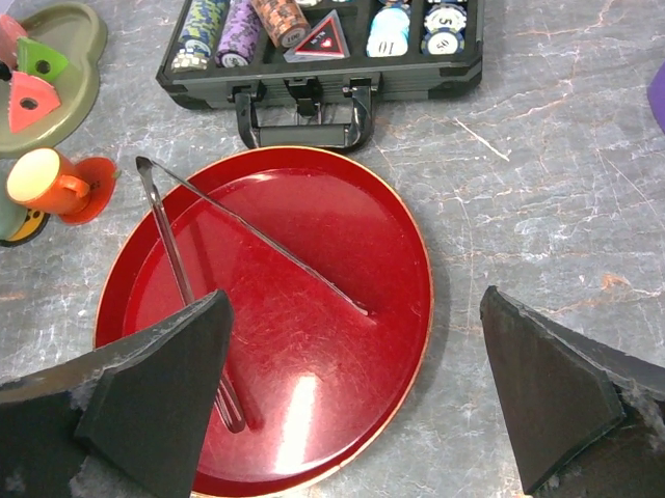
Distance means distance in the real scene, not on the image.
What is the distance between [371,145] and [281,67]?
0.377ft

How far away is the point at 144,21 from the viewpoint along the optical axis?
0.614 m

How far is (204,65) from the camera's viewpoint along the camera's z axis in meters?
0.468

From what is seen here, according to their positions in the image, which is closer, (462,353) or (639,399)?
(639,399)

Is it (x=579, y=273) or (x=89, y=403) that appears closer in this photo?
(x=89, y=403)

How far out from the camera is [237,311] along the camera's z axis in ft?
1.329

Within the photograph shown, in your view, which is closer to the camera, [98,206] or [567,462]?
[567,462]

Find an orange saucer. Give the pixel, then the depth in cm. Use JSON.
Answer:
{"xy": [100, 176], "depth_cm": 52.0}

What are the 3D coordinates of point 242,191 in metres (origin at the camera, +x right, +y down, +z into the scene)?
(-0.089, -0.057, 0.454)

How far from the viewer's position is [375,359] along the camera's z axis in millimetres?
355

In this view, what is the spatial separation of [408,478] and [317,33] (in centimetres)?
40.6

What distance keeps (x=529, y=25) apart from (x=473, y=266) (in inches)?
10.54

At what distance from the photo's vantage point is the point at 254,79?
444mm

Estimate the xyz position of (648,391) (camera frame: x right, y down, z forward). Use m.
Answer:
(0.048, 0.022, 0.065)

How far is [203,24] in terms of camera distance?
479mm

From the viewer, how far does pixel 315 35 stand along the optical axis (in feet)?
1.461

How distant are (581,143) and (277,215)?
28.1 cm

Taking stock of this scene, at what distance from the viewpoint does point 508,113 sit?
41.1cm
